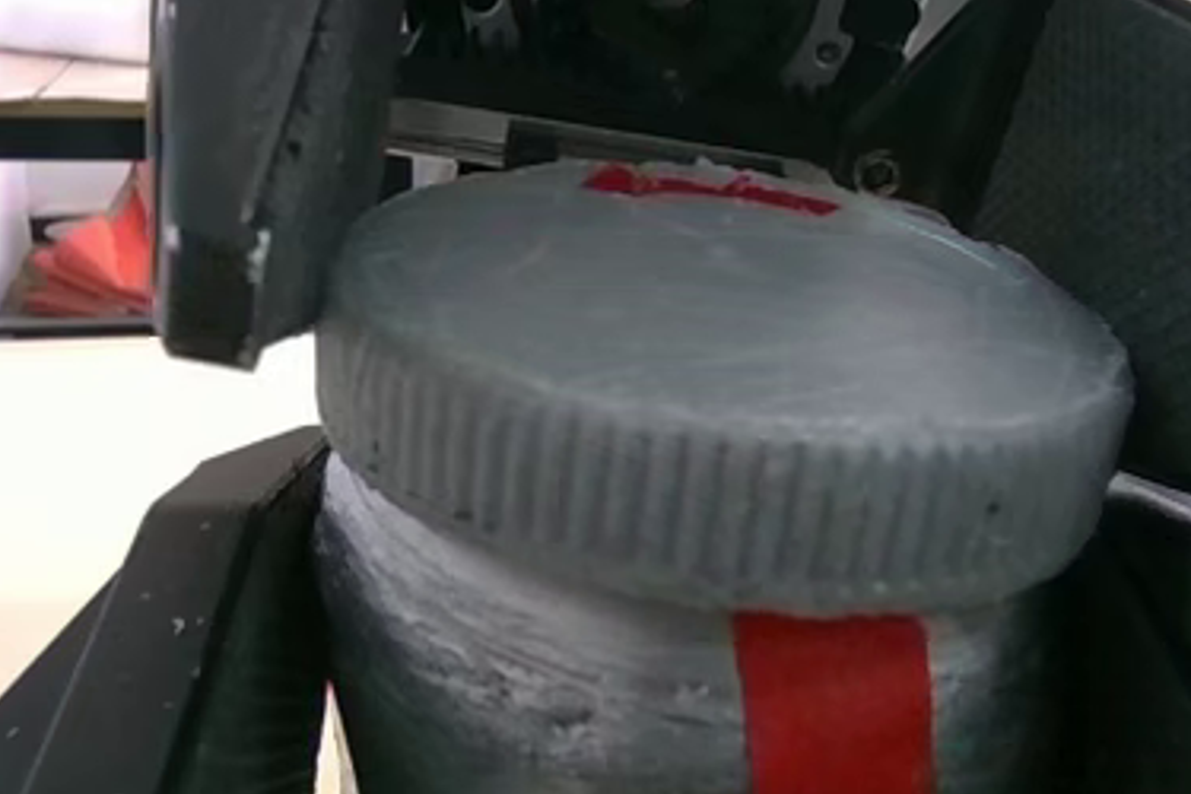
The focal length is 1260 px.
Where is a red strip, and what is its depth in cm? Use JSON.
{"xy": [833, 687], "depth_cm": 6.5}
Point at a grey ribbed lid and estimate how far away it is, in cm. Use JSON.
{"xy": [735, 395], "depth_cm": 6.3}
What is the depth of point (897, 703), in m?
0.066
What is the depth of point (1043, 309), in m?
0.078
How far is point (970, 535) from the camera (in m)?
0.063
